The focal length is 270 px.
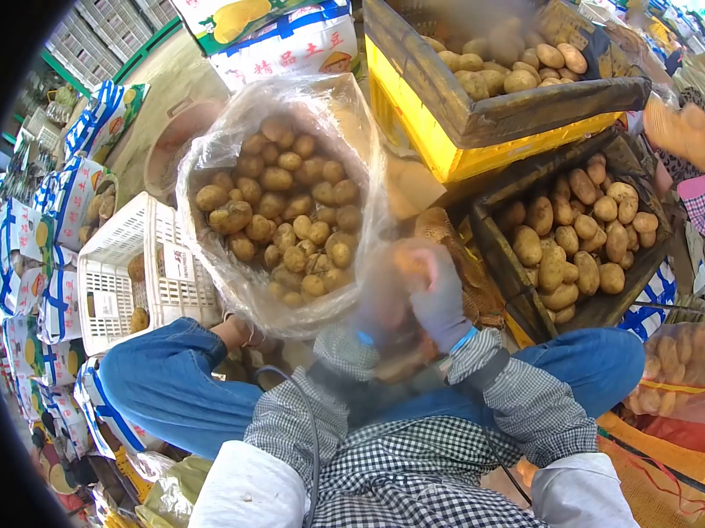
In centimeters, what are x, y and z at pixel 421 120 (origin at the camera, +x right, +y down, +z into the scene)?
(12.7, -28.9, 47.4)

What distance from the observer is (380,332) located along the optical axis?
35.1 cm

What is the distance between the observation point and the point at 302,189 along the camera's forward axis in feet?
2.39

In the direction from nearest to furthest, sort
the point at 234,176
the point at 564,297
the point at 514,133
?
the point at 514,133 < the point at 564,297 < the point at 234,176

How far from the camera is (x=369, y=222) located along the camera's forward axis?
449 mm

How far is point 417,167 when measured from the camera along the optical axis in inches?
21.00

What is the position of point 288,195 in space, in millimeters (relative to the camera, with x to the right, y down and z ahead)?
(-179, -184, 711)

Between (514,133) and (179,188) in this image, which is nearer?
(514,133)

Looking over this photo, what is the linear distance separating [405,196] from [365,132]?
162 millimetres

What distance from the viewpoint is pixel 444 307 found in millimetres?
330

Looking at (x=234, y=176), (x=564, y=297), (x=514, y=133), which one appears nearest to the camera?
(x=514, y=133)

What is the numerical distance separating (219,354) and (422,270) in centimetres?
45.1

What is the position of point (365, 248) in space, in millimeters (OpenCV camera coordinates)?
(22, -25, 443)

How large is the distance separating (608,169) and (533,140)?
1.453 feet

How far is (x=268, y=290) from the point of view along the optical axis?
662 mm

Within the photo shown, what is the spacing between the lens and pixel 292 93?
1.670ft

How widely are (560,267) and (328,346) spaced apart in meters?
0.52

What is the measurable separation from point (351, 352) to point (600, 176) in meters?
0.80

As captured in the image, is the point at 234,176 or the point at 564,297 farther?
the point at 234,176

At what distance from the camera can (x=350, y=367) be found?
324 millimetres

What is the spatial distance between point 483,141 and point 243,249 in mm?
565

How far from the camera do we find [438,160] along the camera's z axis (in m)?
0.46
